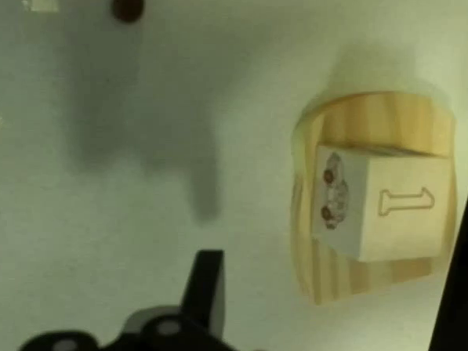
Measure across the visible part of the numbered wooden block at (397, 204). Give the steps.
Actual span ≈ 4.2 cm
Endpoints: (314, 201), (448, 207)
Span in the image = sqrt((448 - 314)^2 + (207 - 201)^2) = 134 px
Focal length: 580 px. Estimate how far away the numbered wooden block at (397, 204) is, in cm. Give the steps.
Distance = focal length * actual span / span in the image = 580 * 4.2 / 134 = 18.2 cm
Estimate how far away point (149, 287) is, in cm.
18.4
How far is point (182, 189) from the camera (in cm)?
18.0
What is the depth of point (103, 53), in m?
0.160
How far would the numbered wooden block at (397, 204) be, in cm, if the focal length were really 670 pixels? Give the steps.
Distance = focal length * actual span / span in the image = 670 * 4.2 / 134 = 21.0 cm
